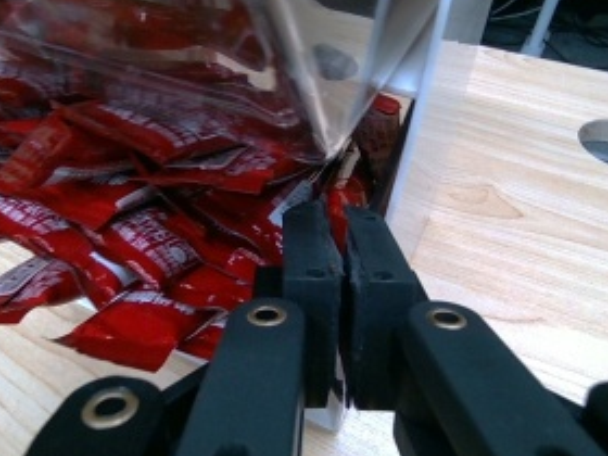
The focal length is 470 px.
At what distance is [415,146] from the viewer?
112 millimetres

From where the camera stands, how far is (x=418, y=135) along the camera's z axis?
10.8 cm

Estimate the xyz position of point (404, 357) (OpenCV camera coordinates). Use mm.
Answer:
(16, 20, 75)

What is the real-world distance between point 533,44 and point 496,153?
148.2 centimetres

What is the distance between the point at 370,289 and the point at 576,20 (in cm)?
205.7

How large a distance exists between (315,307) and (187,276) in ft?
0.155

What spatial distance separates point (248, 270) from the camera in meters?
0.106

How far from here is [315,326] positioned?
0.262 ft

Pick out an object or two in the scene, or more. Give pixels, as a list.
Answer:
- clear slanted panel (187, 42)

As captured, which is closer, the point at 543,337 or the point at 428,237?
the point at 543,337

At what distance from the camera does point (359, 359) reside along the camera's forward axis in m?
0.080

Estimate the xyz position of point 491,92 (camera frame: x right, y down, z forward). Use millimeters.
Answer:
(130, -94, 329)

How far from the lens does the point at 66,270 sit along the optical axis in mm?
114

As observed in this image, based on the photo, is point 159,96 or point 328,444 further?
point 328,444

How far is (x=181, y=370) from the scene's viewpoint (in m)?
0.195

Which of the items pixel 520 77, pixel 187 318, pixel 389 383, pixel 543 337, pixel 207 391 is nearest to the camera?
pixel 207 391

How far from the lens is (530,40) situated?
1.529 meters

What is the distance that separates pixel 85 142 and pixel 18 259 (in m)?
0.173
